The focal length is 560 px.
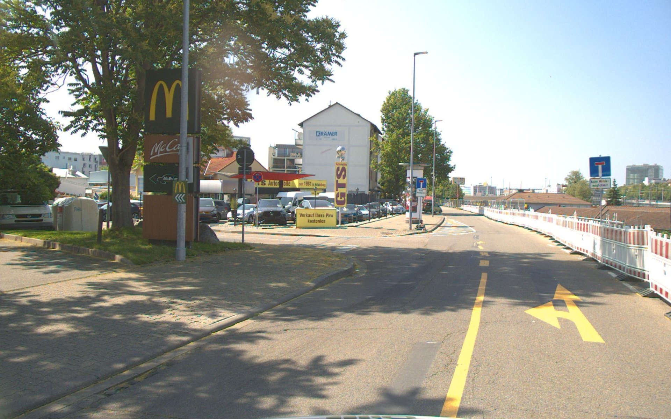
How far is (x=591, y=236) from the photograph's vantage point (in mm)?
16460

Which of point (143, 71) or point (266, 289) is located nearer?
point (266, 289)

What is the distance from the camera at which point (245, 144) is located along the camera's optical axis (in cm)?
2070

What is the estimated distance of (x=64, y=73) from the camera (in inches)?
538

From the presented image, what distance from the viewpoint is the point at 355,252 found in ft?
59.7

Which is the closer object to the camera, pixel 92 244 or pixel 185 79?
pixel 185 79

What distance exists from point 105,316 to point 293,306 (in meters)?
2.87

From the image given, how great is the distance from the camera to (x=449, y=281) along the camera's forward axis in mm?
11607

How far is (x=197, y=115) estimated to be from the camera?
46.8ft

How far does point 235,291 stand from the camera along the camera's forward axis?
372 inches

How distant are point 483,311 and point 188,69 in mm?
8522

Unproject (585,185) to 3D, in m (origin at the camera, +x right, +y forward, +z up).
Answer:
(7.58, 17.50, 0.60)

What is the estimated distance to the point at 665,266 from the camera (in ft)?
30.6

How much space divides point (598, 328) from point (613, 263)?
6.96 metres

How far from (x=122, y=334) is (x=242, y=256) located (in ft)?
26.4

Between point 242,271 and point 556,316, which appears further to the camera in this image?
point 242,271

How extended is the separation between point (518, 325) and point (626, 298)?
341 centimetres

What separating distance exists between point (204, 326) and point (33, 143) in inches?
710

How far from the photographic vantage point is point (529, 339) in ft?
21.6

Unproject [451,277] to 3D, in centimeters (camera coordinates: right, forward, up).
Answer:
(239, 1226, -149)

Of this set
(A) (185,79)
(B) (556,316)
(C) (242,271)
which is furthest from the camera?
(A) (185,79)

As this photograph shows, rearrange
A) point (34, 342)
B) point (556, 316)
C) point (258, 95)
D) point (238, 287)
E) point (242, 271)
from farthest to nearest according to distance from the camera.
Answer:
point (258, 95), point (242, 271), point (238, 287), point (556, 316), point (34, 342)

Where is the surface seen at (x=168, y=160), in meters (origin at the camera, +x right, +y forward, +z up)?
(-4.37, 14.32, 1.12)
